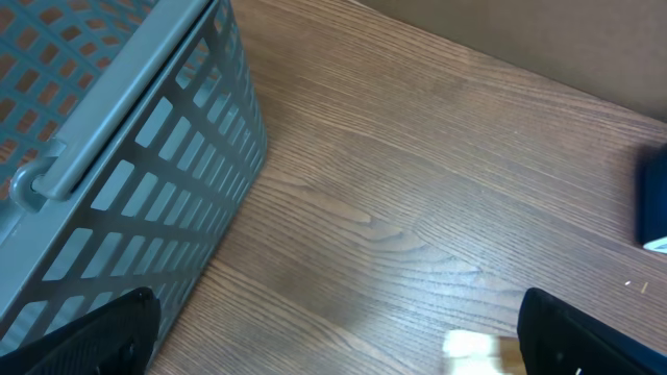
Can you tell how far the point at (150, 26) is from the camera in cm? 13.6 centimeters
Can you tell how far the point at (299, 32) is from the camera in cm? 45.4 centimeters
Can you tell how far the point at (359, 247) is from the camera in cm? 38.0 centimeters
